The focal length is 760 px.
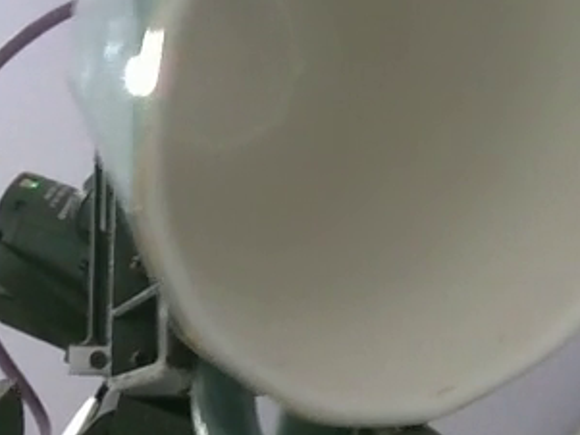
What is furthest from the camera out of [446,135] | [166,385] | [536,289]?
[166,385]

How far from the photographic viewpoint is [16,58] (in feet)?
2.414

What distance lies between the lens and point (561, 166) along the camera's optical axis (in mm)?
127

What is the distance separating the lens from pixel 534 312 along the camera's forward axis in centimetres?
11.8

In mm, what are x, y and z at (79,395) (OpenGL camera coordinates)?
(-213, -180, -737)

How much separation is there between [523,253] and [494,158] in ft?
0.061

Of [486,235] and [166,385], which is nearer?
[486,235]

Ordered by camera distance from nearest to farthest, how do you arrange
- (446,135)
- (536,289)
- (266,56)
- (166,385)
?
(536,289) < (446,135) < (266,56) < (166,385)

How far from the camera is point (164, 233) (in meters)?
0.093

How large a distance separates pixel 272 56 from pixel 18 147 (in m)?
0.644

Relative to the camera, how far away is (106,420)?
13.51 inches

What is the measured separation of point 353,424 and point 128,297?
0.465ft

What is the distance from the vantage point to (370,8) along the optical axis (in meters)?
0.148

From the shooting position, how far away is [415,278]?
0.131m

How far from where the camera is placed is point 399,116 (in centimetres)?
14.8

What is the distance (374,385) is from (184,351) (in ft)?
0.381

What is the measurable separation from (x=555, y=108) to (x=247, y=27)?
0.063 meters

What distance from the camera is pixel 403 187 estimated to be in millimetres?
143

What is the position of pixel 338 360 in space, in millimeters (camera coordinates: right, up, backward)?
(7, -22, -117)

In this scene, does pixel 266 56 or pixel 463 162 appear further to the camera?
pixel 266 56

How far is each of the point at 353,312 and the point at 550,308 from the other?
3.0cm

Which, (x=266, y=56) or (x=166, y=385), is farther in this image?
(x=166, y=385)

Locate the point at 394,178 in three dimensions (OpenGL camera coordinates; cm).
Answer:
(1.9, 0.7, -14.5)
